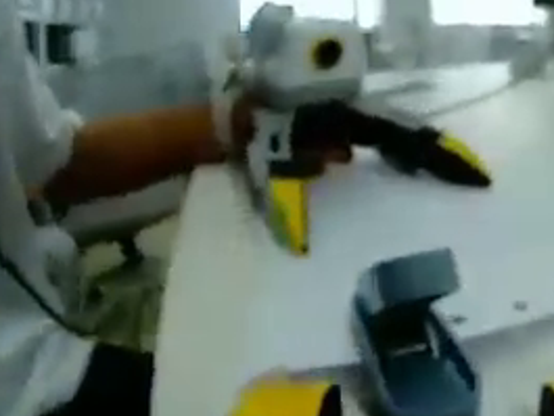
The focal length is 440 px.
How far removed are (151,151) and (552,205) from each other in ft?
1.23

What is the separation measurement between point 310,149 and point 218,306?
173mm

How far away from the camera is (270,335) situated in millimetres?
178

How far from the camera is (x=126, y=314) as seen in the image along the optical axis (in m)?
1.48

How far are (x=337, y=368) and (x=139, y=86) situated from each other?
1.95 metres

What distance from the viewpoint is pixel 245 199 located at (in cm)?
33.8

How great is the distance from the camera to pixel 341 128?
13.12 inches

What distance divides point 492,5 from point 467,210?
5.07 metres

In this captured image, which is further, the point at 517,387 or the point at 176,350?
the point at 176,350

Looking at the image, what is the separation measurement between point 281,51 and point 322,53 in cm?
3.1

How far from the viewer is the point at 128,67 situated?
74.29 inches

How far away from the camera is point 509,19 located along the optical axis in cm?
423.2

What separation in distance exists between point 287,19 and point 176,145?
194 millimetres

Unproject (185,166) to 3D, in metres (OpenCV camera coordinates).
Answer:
(-0.098, -0.041, 0.458)

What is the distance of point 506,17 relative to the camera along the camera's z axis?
4.23 m

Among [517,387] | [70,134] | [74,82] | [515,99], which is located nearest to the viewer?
[517,387]

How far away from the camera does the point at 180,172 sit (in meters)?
0.47

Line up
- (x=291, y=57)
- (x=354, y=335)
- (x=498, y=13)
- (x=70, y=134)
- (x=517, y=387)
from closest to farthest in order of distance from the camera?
(x=517, y=387) < (x=354, y=335) < (x=291, y=57) < (x=70, y=134) < (x=498, y=13)

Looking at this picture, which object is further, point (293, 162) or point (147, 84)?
point (147, 84)

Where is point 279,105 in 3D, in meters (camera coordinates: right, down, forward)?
(0.000, -0.074, 0.321)

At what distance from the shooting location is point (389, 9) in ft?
13.93

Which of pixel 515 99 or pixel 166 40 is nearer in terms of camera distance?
pixel 515 99

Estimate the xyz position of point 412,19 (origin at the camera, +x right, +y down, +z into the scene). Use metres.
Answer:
(1.343, -2.006, 4.251)
